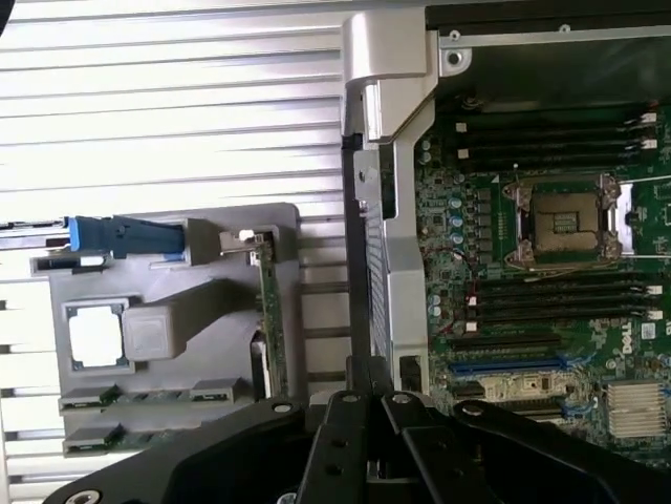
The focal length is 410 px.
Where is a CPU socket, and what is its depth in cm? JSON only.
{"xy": [564, 217], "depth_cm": 33.4}
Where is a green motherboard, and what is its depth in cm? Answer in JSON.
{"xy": [543, 207], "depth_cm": 33.3}
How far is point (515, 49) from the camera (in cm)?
19.5
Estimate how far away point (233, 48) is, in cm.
35.2
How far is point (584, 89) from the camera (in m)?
0.291
